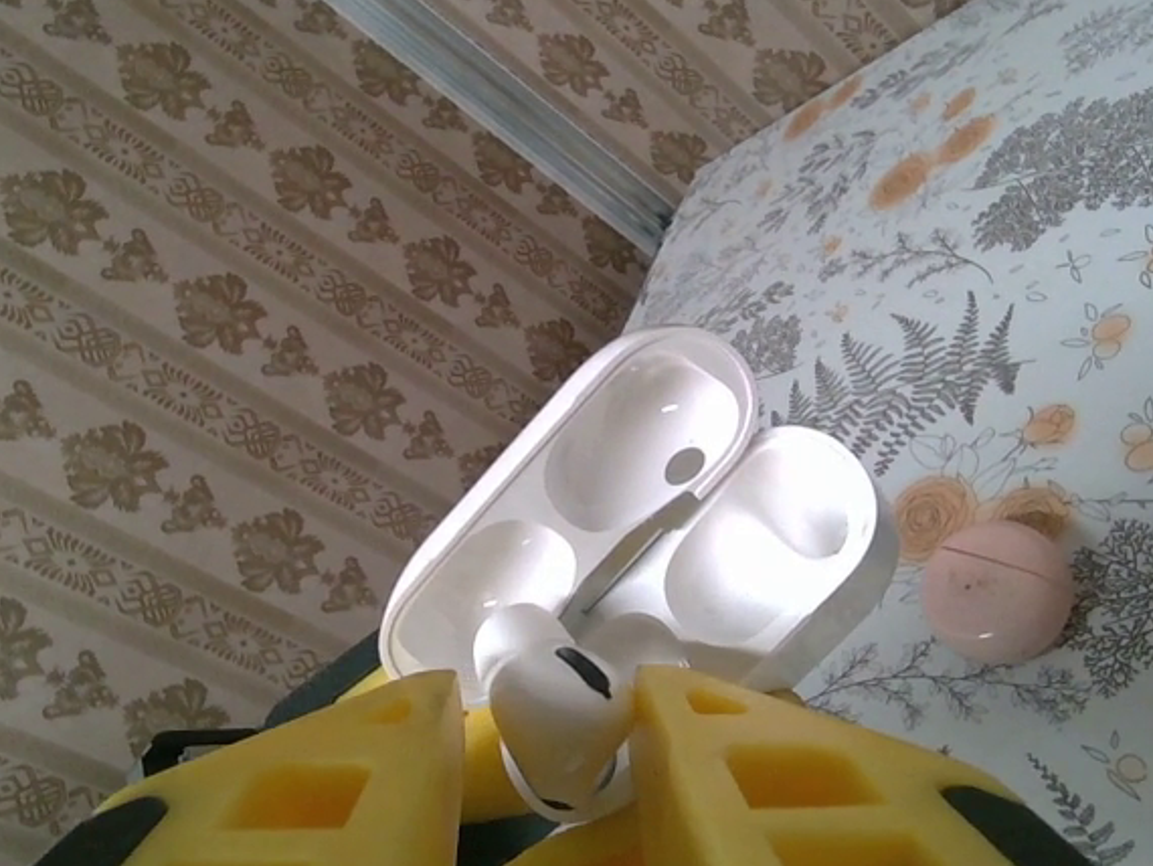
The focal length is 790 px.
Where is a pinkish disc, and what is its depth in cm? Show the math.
Pixel: (994, 591)
Edges: (998, 518), (998, 664)
Size in pixels = 664 − 518 = 146 px
Real size ≈ 4.9 cm
Depth = focal length × real size ÷ size in pixels = 790 × 4.9 ÷ 146 = 26.5 cm
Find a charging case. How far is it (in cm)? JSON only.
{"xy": [696, 504], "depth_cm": 9.9}
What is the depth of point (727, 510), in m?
0.099
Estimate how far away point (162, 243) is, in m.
0.616
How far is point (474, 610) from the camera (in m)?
0.102
